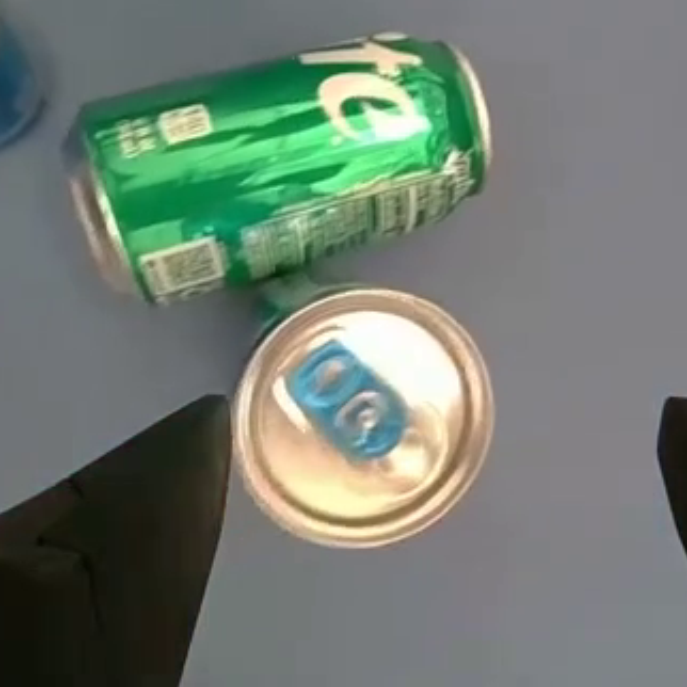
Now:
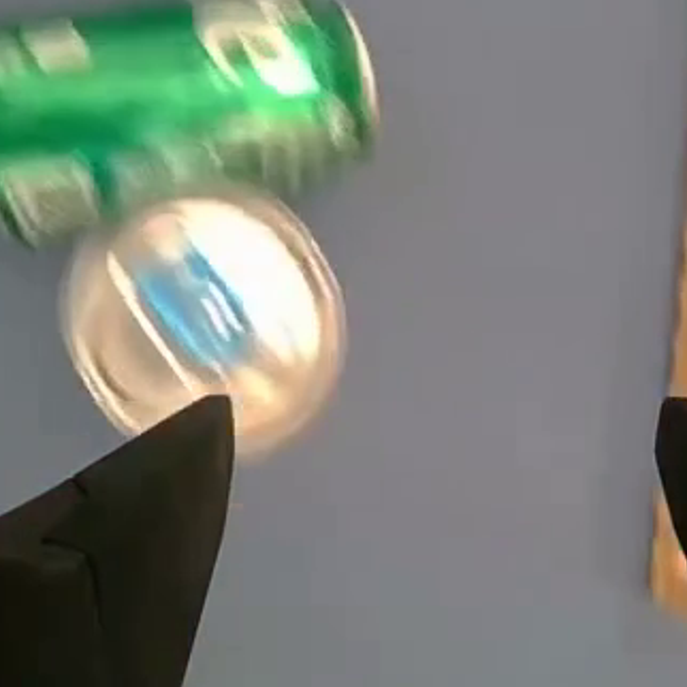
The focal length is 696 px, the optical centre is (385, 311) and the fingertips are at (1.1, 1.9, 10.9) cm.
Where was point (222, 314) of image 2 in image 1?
[374, 409]
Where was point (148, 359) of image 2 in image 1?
[307, 459]
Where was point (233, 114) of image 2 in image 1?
[353, 172]
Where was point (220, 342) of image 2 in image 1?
[375, 436]
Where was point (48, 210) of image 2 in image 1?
[179, 276]
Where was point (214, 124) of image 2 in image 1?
[334, 183]
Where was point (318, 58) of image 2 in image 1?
[436, 110]
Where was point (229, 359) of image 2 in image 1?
[384, 451]
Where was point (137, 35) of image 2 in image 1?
[257, 105]
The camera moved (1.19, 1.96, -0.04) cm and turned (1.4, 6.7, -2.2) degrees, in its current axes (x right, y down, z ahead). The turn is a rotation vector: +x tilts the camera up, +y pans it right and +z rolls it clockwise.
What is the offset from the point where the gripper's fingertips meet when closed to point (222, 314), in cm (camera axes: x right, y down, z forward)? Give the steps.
Match in image 1: (374, 409)
Lens distortion: small
Without the rotation = (374, 409) rotated by (-1.4, -6.7, 2.2) degrees = (288, 425)
Shift in y = 425 - 314 = 111 px
Pixels from centre = 425 - 311 = 114 px
Depth = (focal length * move down - pixels from centre * move ahead) / shift = (696 * 1.96 - 114 * (-0.04)) / 111 = (1364.16 - (-4.56)) / 111 = 1368.72 / 111 = 12.3 cm
Right of the camera = (x - centre x) * depth / focal length = (222 - 385) * 12.3 / 696 = -2.9 cm
Down from the camera = (y - centre y) * depth / focal length = (314 - 311) * 12.3 / 696 = 0.1 cm
From the fingertips = (right, down, depth) - fingertips = (-2.9, 0.1, 12.3) - (1.1, 1.9, 10.9) = (-4.0, -1.8, 1.4) cm
Between the fingers? no
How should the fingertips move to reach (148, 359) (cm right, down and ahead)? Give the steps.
Match in image 1: (307, 459)
Lens distortion: small
Without the rotation = (307, 459) rotated by (-1.4, -6.7, 2.2) degrees = (216, 475)
Shift in y = 475 - 359 = 116 px
Pixels from centre = 475 - 311 = 164 px
Depth = (focal length * move down - pixels from centre * move ahead) / shift = (696 * 1.96 - 164 * (-0.04)) / 116 = (1364.16 - (-6.56)) / 116 = 1370.72 / 116 = 11.8 cm
Right of the camera = (x - centre x) * depth / focal length = (148 - 385) * 11.8 / 696 = -4.0 cm
Down from the camera = (y - centre y) * depth / focal length = (359 - 311) * 11.8 / 696 = 0.8 cm
From the fingertips = (right, down, depth) - fingertips = (-4.0, 0.8, 11.8) - (1.1, 1.9, 10.9) = (-5.1, -1.1, 0.9) cm
Between the fingers? no
